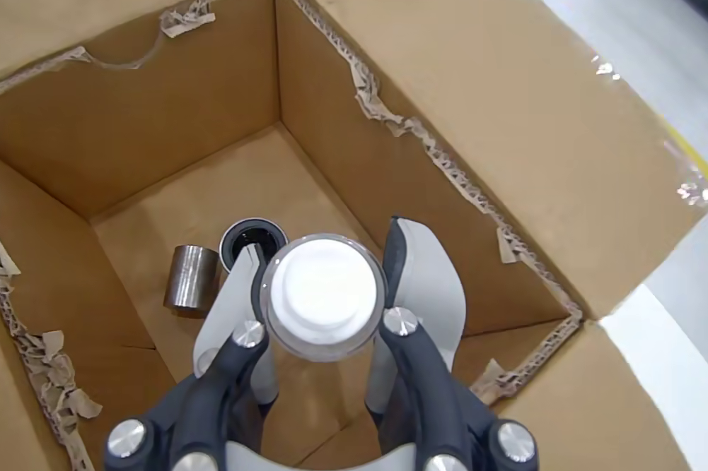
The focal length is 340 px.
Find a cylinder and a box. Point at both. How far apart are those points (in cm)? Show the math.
Cylinder: at (192, 291), depth ~ 26.7 cm
Box: at (141, 86), depth ~ 23.8 cm
Offset in the image plane ~ 15.3 cm
Depth offset = 26.7 - 23.8 = 2.9 cm
Total distance = sqrt(offset in the image plane**2 + depth offset**2) = sqrt(15.3**2 + 2.9**2) = 15.6 cm
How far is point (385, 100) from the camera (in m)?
0.209
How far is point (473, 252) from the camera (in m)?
0.210
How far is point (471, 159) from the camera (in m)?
0.184
